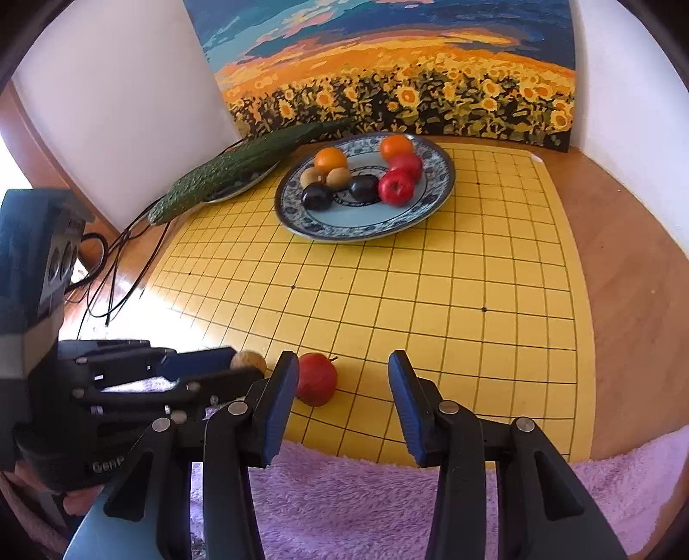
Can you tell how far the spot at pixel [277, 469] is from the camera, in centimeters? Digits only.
11.3

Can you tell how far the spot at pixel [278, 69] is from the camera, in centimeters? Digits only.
25.7

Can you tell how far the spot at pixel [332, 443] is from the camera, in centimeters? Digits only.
13.7

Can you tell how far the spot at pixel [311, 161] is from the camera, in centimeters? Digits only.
28.0

